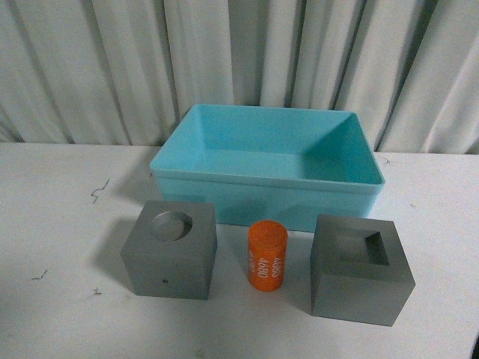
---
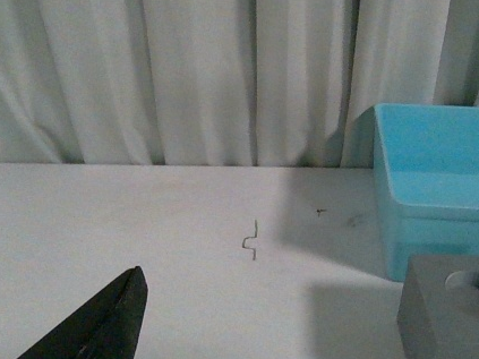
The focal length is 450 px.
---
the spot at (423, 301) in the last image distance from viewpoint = 12.7 in.
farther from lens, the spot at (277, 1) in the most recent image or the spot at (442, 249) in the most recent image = The spot at (277, 1) in the most recent image.
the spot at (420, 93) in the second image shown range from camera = 22.3 in.
